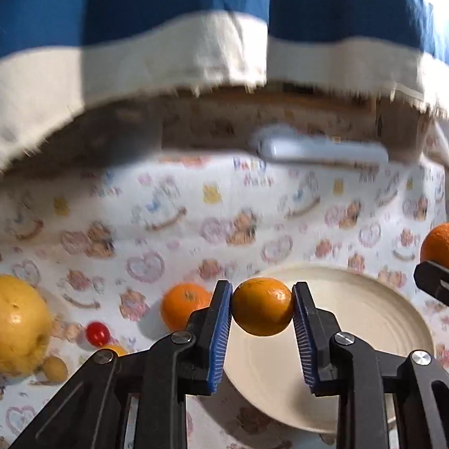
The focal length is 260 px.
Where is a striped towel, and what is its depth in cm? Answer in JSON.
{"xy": [242, 26], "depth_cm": 12.5}
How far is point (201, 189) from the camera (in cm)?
21.1
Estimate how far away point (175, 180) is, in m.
0.201
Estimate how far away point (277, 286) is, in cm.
11.0
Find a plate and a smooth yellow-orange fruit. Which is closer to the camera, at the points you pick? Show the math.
Plate: at (263, 369), depth ≈ 18.0 cm
Smooth yellow-orange fruit: at (261, 306), depth ≈ 10.4 cm
Comparison: 10.4 < 18.0
Closer to the camera: smooth yellow-orange fruit
